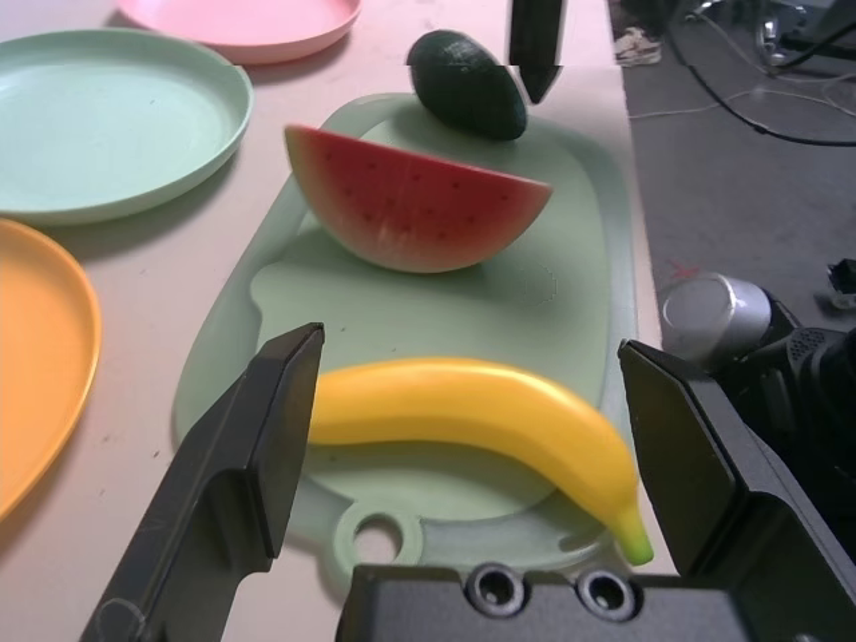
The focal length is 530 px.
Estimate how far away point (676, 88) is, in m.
2.054
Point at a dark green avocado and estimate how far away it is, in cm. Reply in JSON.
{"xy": [462, 86], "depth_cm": 35.3}
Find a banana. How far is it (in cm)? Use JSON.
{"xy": [500, 408], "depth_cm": 20.9}
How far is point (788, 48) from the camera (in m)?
2.333
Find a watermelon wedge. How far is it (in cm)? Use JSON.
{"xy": [411, 213], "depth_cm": 26.1}
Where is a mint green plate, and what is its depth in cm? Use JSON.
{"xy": [121, 119], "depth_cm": 34.3}
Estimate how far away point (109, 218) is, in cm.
27.8
